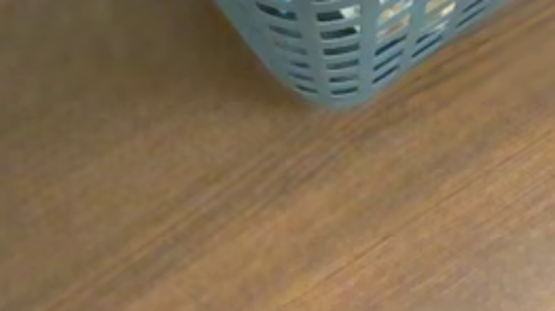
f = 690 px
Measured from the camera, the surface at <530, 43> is 48.6 centimeters away.
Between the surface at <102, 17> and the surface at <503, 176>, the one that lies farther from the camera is the surface at <102, 17>.
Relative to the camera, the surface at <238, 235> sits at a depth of 46.5 centimeters.
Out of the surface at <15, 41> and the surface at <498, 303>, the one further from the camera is the surface at <15, 41>.
